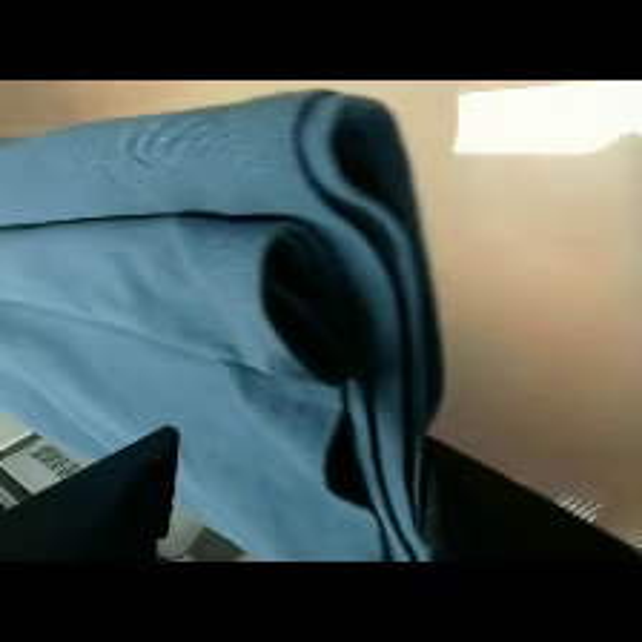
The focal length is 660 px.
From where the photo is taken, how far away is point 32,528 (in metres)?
0.11

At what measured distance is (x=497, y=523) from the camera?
0.12 metres

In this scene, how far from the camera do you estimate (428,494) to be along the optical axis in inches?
5.99

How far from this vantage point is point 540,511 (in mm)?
117

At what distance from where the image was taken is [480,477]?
0.436 ft

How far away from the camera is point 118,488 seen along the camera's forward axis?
127 mm

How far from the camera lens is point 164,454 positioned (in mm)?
150

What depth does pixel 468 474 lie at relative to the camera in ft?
0.44

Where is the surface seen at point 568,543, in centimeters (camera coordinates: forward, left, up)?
(10.5, -4.6, -3.0)

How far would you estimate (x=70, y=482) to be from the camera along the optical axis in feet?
0.42
